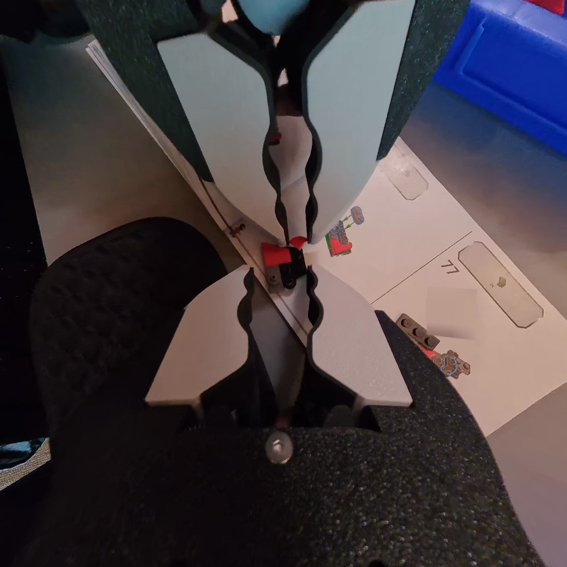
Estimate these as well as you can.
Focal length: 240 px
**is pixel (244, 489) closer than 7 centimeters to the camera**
Yes.

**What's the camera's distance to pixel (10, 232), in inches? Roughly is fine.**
6 inches.

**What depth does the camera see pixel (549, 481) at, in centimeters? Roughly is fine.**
13 centimeters.

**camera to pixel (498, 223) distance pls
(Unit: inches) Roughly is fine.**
6 inches.

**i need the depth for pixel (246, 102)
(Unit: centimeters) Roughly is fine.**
7 centimeters.

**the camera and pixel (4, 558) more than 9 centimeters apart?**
Yes.

